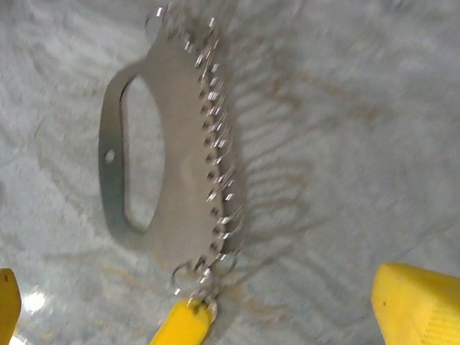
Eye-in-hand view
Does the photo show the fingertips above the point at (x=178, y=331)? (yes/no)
yes

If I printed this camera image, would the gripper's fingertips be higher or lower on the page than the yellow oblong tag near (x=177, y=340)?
higher

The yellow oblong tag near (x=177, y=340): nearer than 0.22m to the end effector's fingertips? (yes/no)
yes

